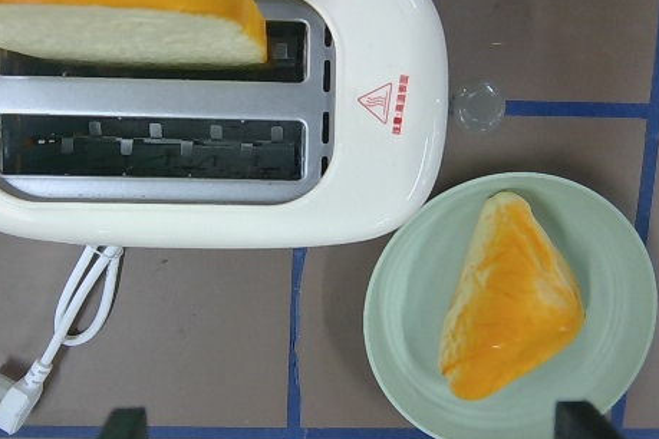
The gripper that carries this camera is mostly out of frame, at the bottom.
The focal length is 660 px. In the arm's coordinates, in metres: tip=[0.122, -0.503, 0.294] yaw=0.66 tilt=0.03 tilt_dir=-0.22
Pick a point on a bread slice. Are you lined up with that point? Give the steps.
Bread slice: pixel (516, 313)
Where the gripper would land: (307, 212)
Error right in the picture ≈ 0.130 m
Error up in the picture ≈ -0.061 m
Picture right, in the arm's axes = (cos(yaw), sin(yaw)) = (cos(0.66), sin(0.66)) = (0.790, 0.613)
Picture up, in the arm's axes = (-sin(yaw), cos(yaw)) = (-0.613, 0.790)
Move = error right × picture right + error up × picture up = 0.130 × (0.790, 0.613) + (-0.061) × (-0.613, 0.790) = (0.140, 0.031) m
Goal = tip + move = (0.122, -0.503) + (0.140, 0.031) = (0.262, -0.472) m
Distance to move = √(0.140² + 0.031²) = 0.143 m
Lined up (within 0.02 m)? 0.143 ≥ 0.02, so no
